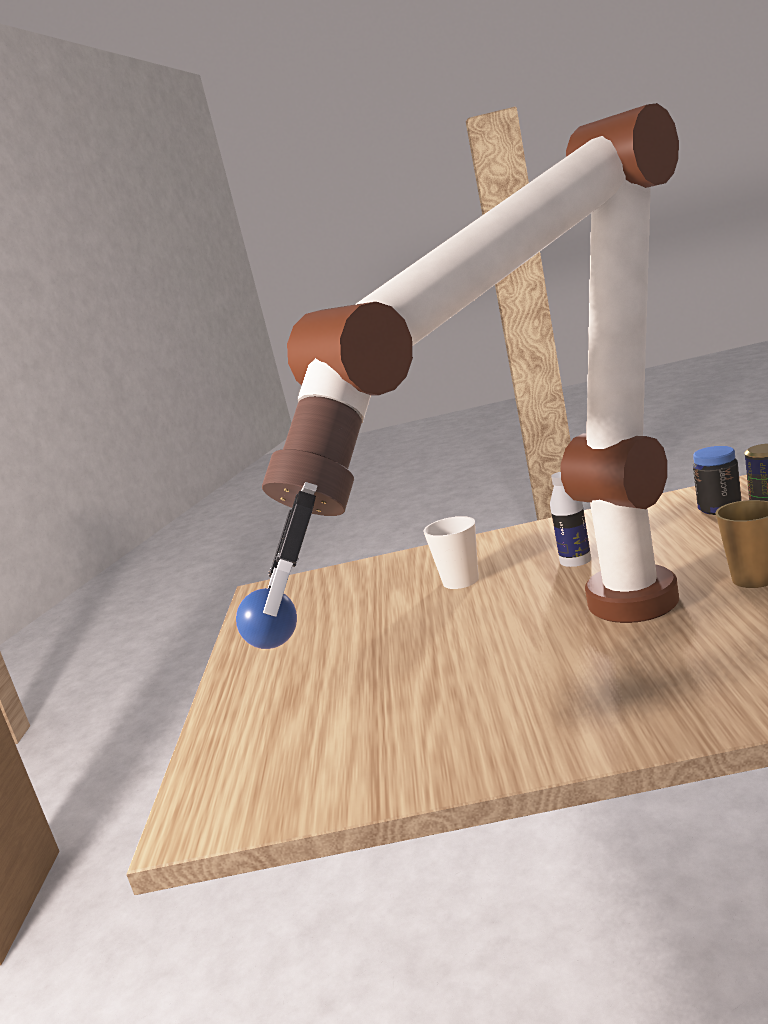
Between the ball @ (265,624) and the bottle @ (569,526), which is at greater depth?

the bottle

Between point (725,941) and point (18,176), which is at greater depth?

point (18,176)

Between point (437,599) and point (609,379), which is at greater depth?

point (437,599)

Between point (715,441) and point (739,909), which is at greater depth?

point (715,441)

